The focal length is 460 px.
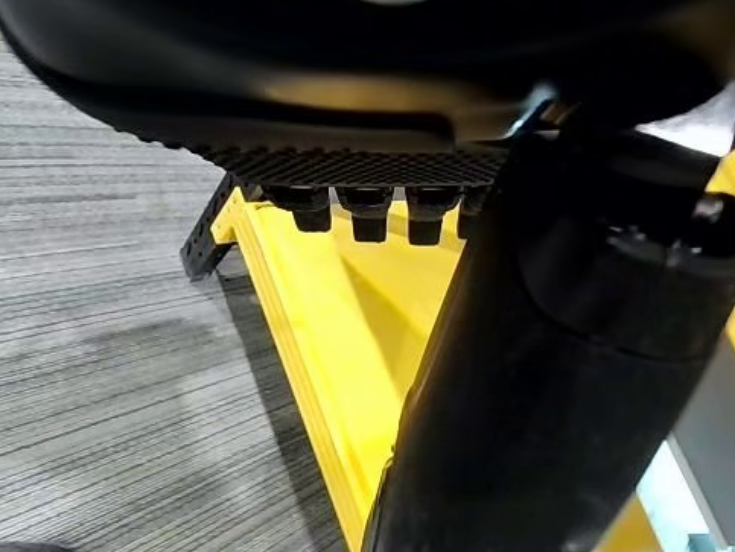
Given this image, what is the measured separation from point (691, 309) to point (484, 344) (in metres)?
0.03

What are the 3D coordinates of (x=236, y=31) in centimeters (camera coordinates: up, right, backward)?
(2.5, -1.3, -4.8)

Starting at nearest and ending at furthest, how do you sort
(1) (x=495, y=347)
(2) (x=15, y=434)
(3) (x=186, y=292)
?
1. (1) (x=495, y=347)
2. (2) (x=15, y=434)
3. (3) (x=186, y=292)

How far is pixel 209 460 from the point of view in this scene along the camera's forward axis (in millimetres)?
539

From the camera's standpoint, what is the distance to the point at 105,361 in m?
0.53

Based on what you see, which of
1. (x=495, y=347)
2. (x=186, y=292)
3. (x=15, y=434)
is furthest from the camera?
(x=186, y=292)

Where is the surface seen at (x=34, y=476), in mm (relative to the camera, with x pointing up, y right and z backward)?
(-190, -315, -472)

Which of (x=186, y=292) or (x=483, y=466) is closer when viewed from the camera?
(x=483, y=466)

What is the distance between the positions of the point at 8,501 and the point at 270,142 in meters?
0.55

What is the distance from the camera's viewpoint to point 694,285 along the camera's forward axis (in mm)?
58

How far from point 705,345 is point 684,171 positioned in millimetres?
26

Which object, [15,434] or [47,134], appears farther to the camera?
[47,134]

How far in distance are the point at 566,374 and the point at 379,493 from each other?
0.06 meters

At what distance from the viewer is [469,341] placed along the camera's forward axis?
0.255ft

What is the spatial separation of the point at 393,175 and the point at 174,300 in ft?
1.79

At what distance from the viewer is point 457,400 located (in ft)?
0.27

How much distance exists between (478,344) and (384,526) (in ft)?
0.16

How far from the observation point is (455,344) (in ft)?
0.26

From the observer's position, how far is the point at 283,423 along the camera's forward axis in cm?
59.1

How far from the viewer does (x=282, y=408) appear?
23.48 inches

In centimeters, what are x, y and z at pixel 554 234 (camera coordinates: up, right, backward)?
(0.6, 2.7, -6.4)

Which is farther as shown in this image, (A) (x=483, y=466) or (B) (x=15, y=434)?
(B) (x=15, y=434)

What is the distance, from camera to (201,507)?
52.2cm
